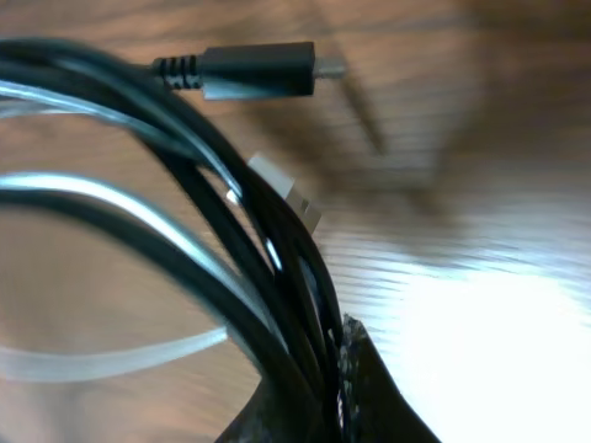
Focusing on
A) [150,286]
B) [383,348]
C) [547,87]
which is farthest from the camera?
[150,286]

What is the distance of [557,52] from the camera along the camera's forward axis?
95 millimetres

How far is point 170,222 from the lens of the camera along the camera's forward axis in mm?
202

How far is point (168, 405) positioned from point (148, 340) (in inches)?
1.91

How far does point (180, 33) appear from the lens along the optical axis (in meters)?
0.162

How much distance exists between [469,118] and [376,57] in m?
0.034

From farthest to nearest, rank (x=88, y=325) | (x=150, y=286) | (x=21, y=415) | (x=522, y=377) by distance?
(x=21, y=415) → (x=88, y=325) → (x=150, y=286) → (x=522, y=377)

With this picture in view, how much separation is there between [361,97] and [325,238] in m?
0.053

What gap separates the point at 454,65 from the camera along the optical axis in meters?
0.109

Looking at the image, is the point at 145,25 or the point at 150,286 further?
the point at 150,286

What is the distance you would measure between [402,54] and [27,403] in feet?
1.610

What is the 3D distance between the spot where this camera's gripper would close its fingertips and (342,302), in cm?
6.3

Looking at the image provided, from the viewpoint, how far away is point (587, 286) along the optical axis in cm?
10.7

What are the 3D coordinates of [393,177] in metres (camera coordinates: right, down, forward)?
(0.032, -0.014, 0.130)

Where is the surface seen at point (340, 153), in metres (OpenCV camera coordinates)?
(0.016, -0.024, 0.138)

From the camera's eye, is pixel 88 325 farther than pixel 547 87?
Yes

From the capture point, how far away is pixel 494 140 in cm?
11.0

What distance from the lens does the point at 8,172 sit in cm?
28.6

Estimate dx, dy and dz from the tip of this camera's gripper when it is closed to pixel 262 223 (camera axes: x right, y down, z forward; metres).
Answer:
(-0.012, -0.034, -0.006)

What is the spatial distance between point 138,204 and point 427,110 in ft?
0.507

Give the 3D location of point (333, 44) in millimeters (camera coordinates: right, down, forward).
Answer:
(12, -57, 128)

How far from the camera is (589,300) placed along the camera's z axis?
108 mm

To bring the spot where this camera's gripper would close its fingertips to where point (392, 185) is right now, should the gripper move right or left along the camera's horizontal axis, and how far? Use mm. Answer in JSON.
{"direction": "right", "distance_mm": 27}

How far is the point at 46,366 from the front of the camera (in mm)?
360

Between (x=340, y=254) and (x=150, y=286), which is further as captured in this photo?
(x=150, y=286)

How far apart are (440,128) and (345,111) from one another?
0.105ft

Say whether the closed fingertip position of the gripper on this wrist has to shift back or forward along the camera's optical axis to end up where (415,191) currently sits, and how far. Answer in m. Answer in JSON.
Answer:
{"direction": "forward", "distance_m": 0.032}
